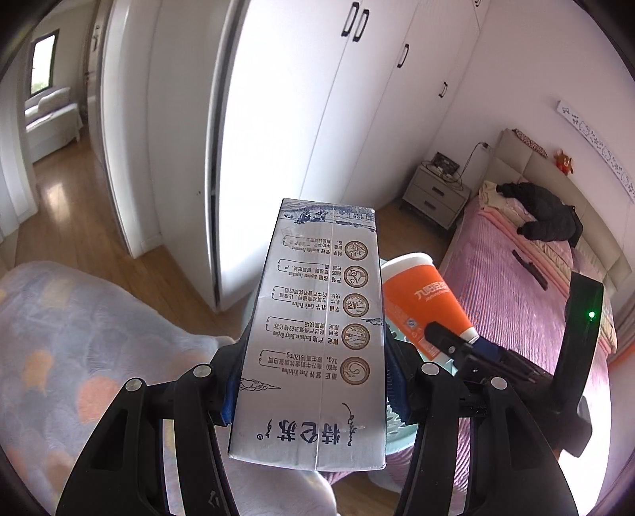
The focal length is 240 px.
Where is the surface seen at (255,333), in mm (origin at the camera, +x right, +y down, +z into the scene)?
(-26, 29, 95)

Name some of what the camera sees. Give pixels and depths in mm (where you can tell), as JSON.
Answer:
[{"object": "bed", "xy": [516, 286], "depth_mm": 779}, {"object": "milk carton", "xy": [317, 329], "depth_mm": 98}, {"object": "wooden floor", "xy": [71, 214]}, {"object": "white wardrobe", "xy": [357, 118], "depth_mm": 770}, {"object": "pale nightstand", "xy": [434, 190], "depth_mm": 1701}, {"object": "window", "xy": [41, 64]}]

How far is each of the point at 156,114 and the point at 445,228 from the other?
200.2 cm

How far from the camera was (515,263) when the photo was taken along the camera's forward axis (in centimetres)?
91.7

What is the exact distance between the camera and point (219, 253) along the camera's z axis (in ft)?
2.224

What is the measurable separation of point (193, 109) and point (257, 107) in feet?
0.524

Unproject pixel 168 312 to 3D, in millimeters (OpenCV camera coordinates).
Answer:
(-619, 205, 867)

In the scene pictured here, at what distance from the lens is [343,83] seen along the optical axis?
1.911ft

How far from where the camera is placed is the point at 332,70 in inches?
20.04

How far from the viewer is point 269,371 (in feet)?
0.277

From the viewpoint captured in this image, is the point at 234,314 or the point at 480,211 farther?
the point at 480,211

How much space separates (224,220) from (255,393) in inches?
23.47

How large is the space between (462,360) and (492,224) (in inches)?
55.05

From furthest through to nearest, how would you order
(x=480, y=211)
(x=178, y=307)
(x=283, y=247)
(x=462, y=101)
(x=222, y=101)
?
(x=462, y=101)
(x=480, y=211)
(x=178, y=307)
(x=222, y=101)
(x=283, y=247)

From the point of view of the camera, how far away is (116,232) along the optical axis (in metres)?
1.037

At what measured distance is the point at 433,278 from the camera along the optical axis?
20.5 centimetres

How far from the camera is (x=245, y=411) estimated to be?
0.238 ft

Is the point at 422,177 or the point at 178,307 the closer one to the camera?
the point at 178,307
